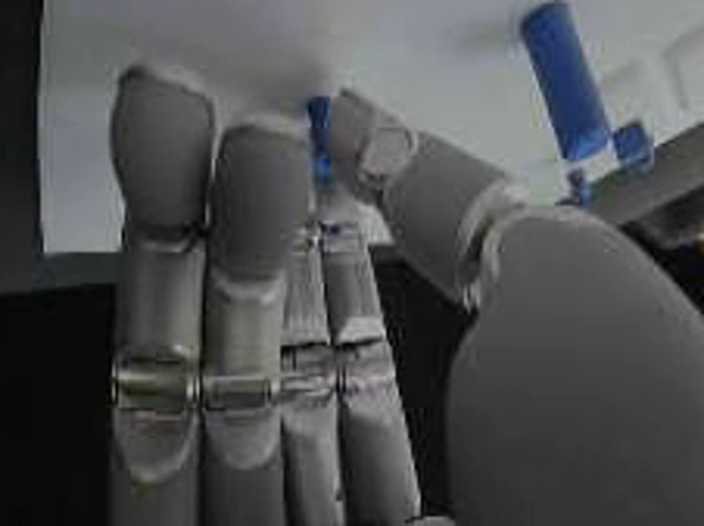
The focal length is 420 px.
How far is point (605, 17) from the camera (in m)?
0.142
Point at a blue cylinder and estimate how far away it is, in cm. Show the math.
Location: (571, 98)
Opposite edges: (541, 8), (591, 156)
Span in the image = sqrt((591 - 541)^2 + (156 - 8)^2) = 156 px
Real span: about 4.1 cm
Depth = focal length * real span / span in the image = 420 * 4.1 / 156 = 11.0 cm
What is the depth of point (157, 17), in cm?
8.3
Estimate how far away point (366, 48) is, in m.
0.125
